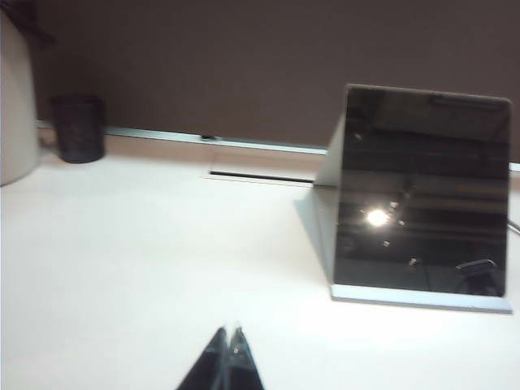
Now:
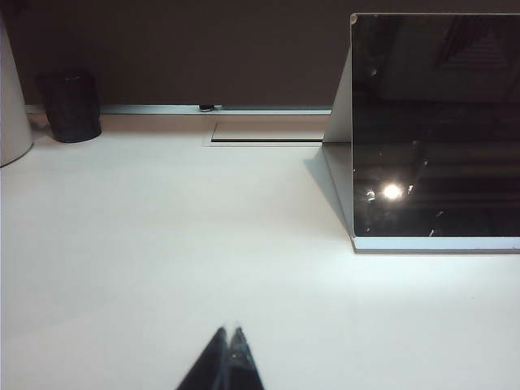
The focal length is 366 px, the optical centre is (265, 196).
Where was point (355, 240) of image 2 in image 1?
[333, 287]
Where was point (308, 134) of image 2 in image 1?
[300, 173]
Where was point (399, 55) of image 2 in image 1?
[385, 123]
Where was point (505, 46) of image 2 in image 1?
[481, 123]
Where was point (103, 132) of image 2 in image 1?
[107, 154]
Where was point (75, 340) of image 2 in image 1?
[73, 365]
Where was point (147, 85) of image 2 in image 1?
[153, 113]
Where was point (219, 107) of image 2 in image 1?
[219, 138]
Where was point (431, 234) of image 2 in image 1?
[402, 286]
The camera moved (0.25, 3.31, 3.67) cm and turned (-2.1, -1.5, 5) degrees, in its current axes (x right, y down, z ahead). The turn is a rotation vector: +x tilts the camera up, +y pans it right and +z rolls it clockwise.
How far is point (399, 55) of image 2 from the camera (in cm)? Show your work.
Match in image 1: (385, 123)
Lens distortion: small
Without the rotation = (385, 123) rotated by (2.1, 1.5, -5) degrees = (389, 97)
Disparity in y = 97 - 55 = 42 px
Pixels from centre = 97 - 196 = -99 px
Depth = (focal length * move down - pixels from centre * move ahead) / disparity = (366 * 3.31 - (-99) * 3.67) / 42 = (1211.46 - (-363.33)) / 42 = 1574.79 / 42 = 37.5 cm
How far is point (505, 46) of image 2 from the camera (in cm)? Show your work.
Match in image 1: (481, 123)
Lens distortion: small
Without the rotation = (481, 123) rotated by (2.1, 1.5, -5) degrees = (488, 88)
Disparity in y = 88 - 46 = 42 px
Pixels from centre = 88 - 196 = -108 px
Depth = (focal length * move down - pixels from centre * move ahead) / disparity = (366 * 3.31 - (-108) * 3.67) / 42 = (1211.46 - (-396.36)) / 42 = 1607.82 / 42 = 38.3 cm
